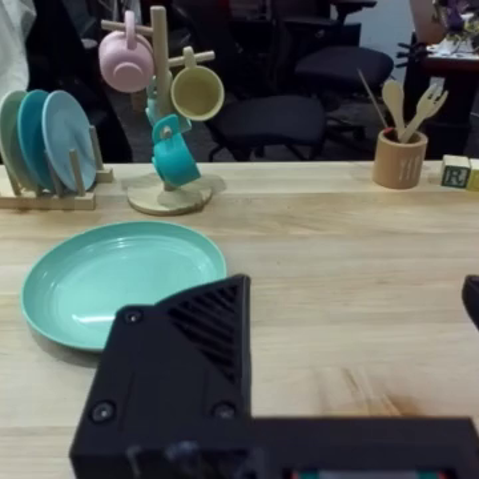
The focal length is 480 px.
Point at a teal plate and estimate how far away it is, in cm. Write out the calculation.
Location: (129, 261)
Edges: (32, 325), (193, 230)
Size in the image = √((193 − 32)² + (325 − 230)²) = 187 px
Physical size ≈ 17.1 cm
Distance from the camera = focal length × physical size / size in the image = 480 × 17.1 / 187 = 43.9 cm
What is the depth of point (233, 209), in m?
0.566
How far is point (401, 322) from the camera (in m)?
0.418
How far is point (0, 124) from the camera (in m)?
0.503
